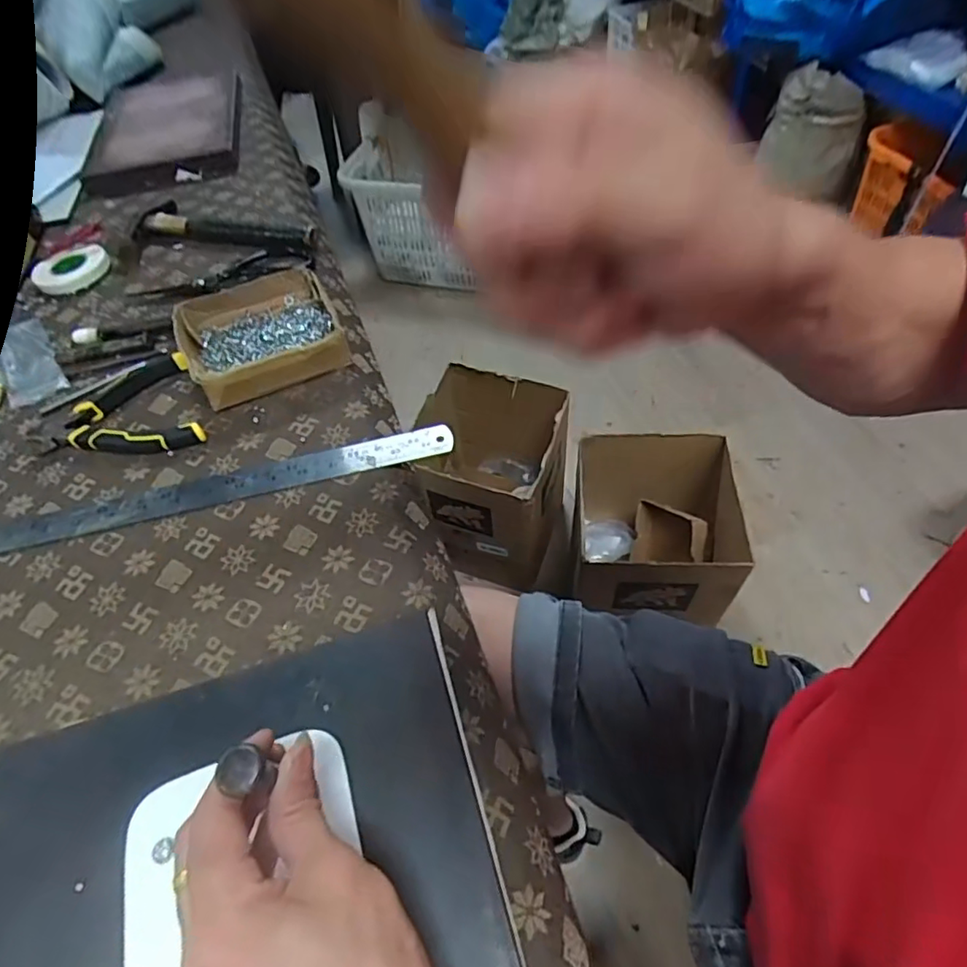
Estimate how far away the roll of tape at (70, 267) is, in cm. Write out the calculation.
Edge pixels: (34, 285), (110, 257)
Actual size ≈ 9.2 cm
Size in pixels = sqrt((110 - 34)^2 + (285 - 257)^2) = 81 px
Focal length ≈ 580 px
Distance = focal length * actual size / size in pixels = 580 * 9.2 / 81 = 65.9 cm
